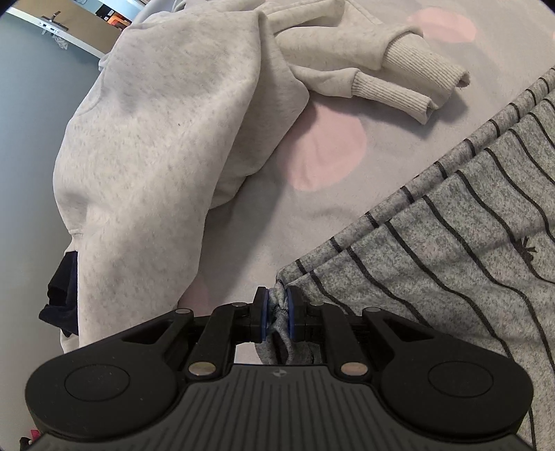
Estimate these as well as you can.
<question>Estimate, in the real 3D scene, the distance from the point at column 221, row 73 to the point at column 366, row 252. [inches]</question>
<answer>5.9 inches</answer>
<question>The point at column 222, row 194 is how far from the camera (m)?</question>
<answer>0.205 meters</answer>
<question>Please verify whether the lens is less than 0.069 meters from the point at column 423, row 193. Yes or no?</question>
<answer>no</answer>
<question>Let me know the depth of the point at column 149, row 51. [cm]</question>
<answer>13.8 centimeters</answer>
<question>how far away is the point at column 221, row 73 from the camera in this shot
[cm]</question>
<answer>14.8 centimeters</answer>
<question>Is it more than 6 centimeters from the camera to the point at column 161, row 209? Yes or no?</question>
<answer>yes</answer>
